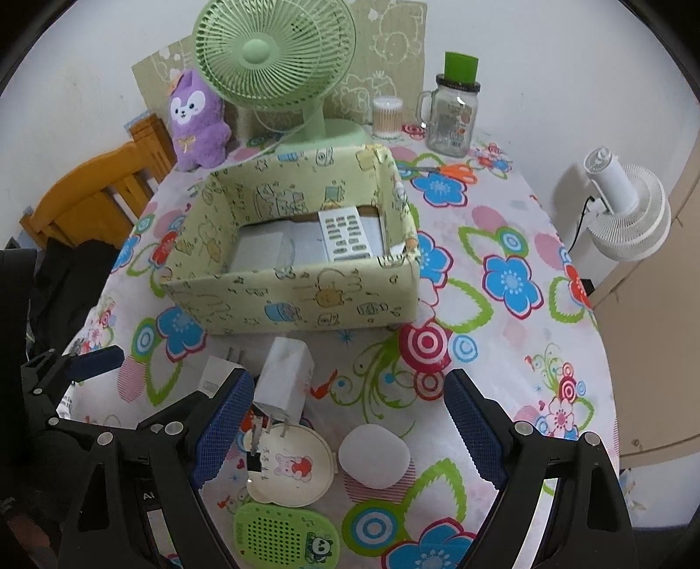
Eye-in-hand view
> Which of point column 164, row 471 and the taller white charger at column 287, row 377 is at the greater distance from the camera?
The taller white charger at column 287, row 377
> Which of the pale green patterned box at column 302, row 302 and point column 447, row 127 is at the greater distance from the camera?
Point column 447, row 127
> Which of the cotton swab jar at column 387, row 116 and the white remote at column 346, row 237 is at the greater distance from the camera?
The cotton swab jar
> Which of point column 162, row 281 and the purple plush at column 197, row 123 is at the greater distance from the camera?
The purple plush at column 197, row 123
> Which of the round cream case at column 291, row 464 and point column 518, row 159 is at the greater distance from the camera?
Point column 518, row 159
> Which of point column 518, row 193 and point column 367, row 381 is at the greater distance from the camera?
Point column 518, row 193
